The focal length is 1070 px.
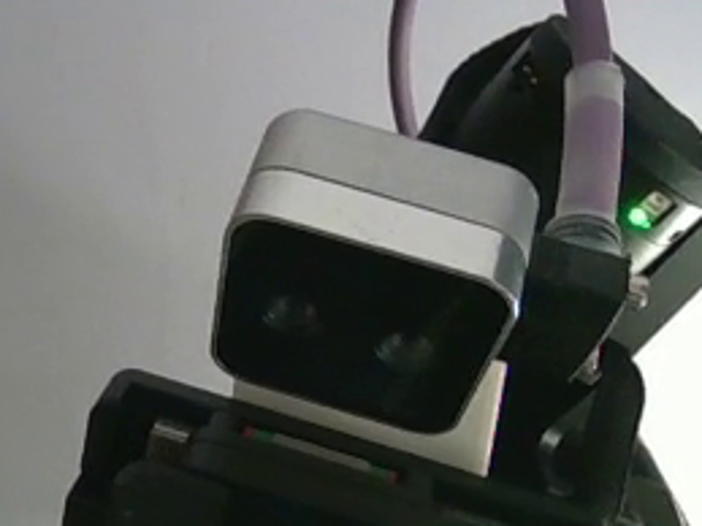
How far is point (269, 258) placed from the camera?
158mm

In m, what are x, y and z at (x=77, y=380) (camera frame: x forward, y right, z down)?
(0.749, -0.198, 0.084)

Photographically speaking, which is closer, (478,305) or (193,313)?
(478,305)

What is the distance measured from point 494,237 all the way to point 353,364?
0.109 ft

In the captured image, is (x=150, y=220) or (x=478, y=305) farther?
(x=150, y=220)

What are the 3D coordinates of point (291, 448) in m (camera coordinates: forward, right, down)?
(0.191, -0.011, 0.034)

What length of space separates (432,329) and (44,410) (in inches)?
25.11

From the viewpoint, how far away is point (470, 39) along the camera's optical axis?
2.494 ft

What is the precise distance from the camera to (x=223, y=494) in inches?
6.96

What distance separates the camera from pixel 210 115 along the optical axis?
736 millimetres

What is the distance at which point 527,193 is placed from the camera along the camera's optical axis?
162 millimetres

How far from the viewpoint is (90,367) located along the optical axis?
0.748 metres

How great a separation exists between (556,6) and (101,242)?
0.349 m

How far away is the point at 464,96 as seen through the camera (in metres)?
0.271

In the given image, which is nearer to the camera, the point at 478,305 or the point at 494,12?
the point at 478,305

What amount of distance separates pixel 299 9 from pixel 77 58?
15.1 centimetres

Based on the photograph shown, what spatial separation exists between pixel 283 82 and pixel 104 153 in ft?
0.427

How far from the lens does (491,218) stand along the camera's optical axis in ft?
0.515

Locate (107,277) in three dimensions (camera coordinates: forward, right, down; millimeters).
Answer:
(740, -172, 10)

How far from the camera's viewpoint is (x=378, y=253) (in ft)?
0.497

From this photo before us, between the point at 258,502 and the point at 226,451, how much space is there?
0.47 inches
